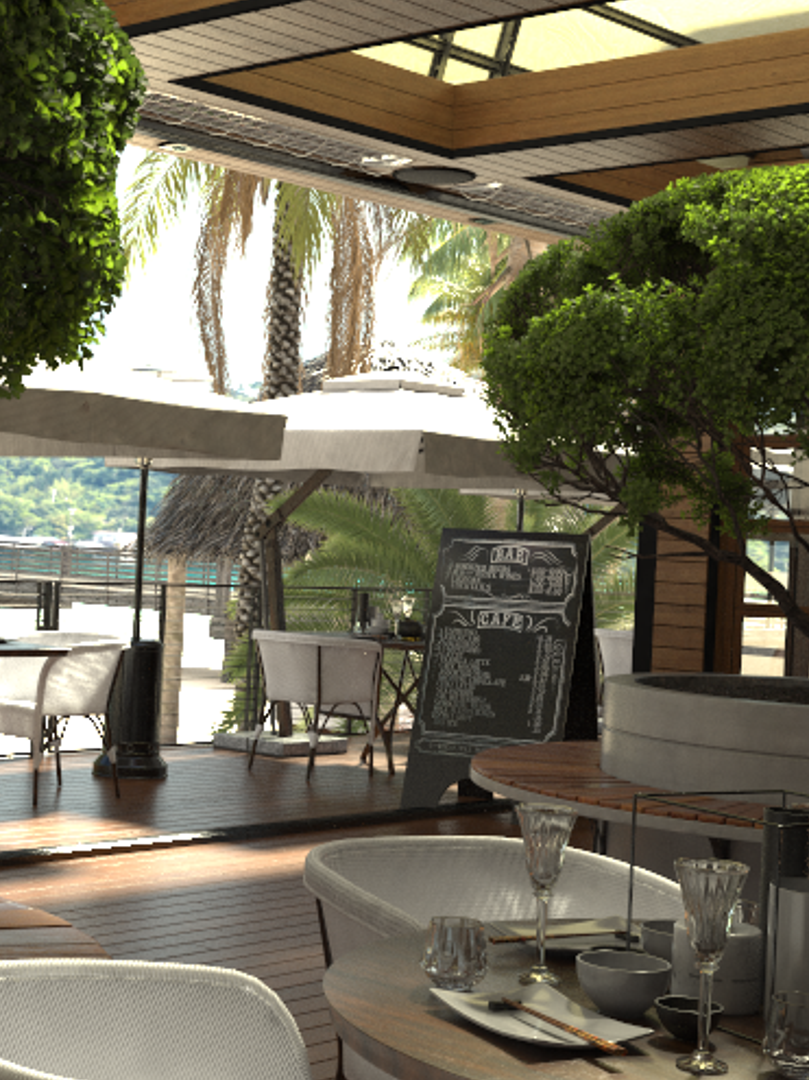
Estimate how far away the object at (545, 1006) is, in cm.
229.0
